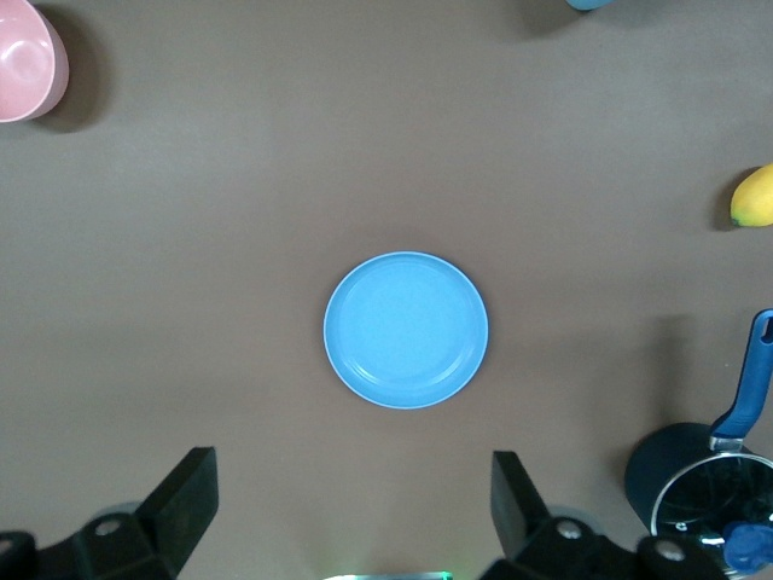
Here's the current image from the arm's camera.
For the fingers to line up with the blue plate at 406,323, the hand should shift 3.5 cm to the right.
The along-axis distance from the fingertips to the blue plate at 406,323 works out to 41.0 cm.
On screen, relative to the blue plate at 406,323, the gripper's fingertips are lower.
